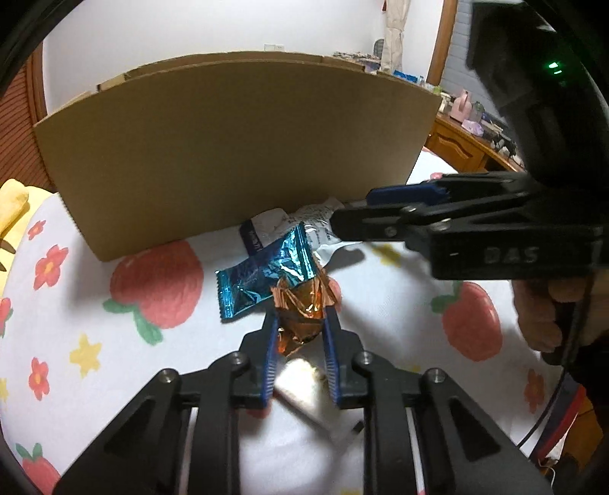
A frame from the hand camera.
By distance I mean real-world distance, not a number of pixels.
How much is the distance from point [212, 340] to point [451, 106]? 1847 millimetres
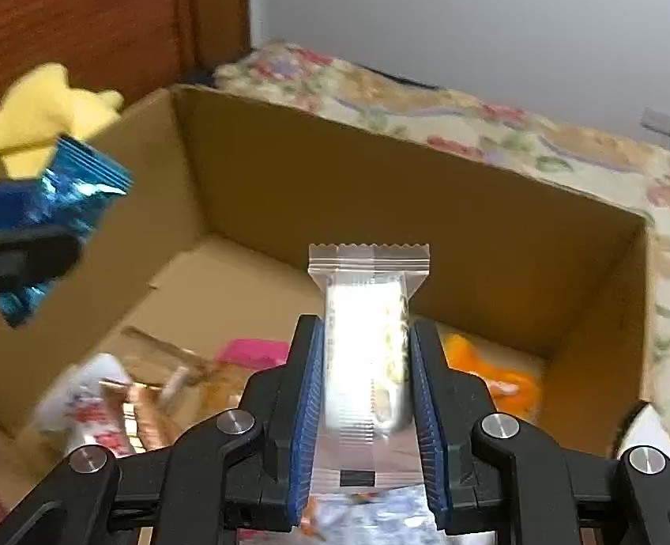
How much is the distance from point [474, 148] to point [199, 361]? 887 millimetres
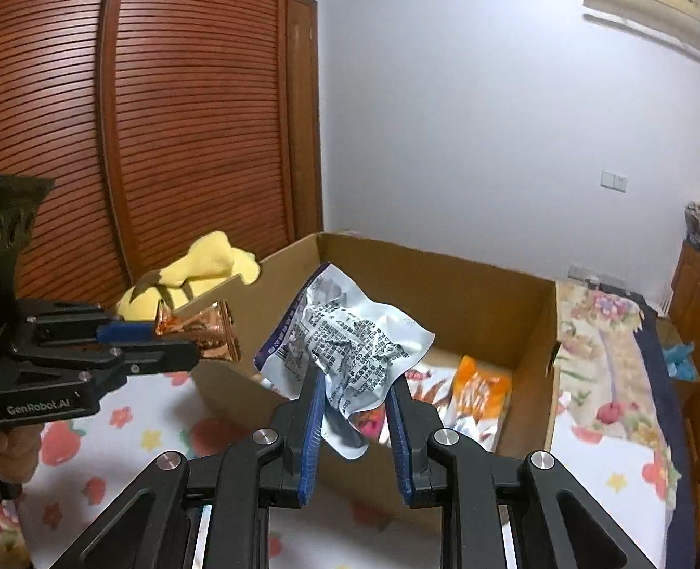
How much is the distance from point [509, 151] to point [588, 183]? 517 millimetres
